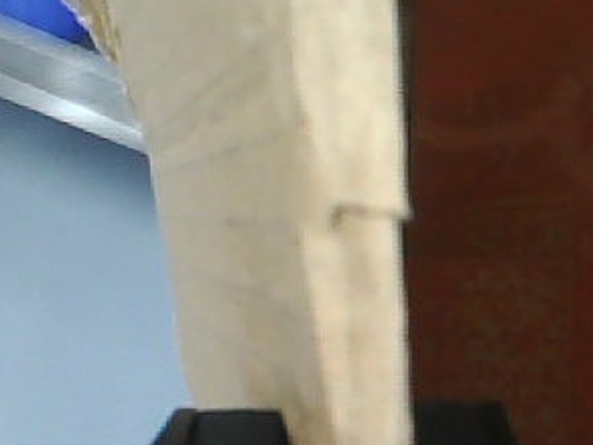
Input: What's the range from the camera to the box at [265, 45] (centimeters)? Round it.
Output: Estimated at 9 cm.
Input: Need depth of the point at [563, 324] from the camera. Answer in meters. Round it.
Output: Roughly 0.20 m from the viewpoint.
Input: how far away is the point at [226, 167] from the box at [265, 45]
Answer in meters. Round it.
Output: That's roughly 0.03 m.
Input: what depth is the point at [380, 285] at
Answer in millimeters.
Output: It's 83 mm away.
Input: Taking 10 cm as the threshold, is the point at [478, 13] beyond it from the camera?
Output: Yes.
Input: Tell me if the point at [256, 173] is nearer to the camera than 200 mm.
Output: Yes.
